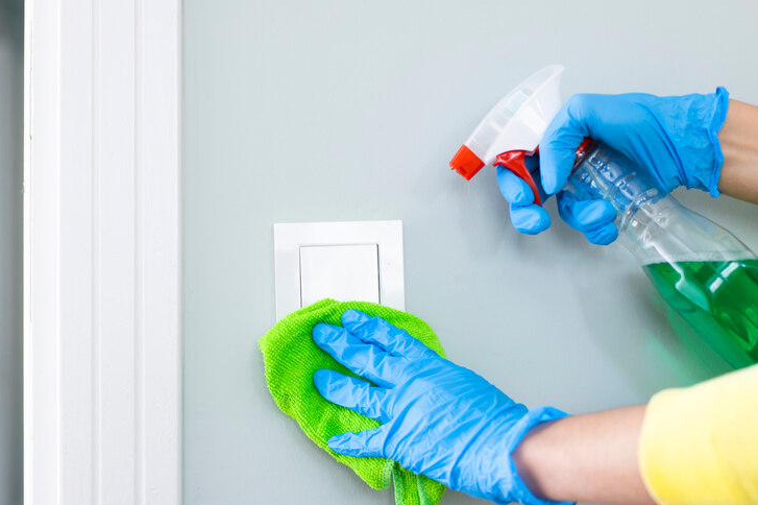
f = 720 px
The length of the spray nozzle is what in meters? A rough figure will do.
around 0.09 m
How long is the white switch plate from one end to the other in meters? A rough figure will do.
around 0.09 m
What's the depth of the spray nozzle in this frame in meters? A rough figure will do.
around 0.44 m
